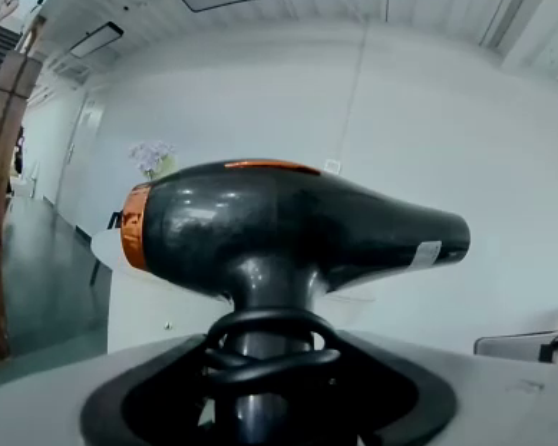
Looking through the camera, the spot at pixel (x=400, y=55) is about 1.17 m away.
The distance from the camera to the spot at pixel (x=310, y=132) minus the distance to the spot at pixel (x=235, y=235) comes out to 1.24 m.
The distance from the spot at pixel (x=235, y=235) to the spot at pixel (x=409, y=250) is 0.10 m.
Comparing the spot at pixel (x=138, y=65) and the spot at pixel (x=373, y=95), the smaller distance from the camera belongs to the spot at pixel (x=373, y=95).
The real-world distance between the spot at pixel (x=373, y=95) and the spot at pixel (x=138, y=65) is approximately 2.69 m.
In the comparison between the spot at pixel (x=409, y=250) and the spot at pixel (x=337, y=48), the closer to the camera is the spot at pixel (x=409, y=250).
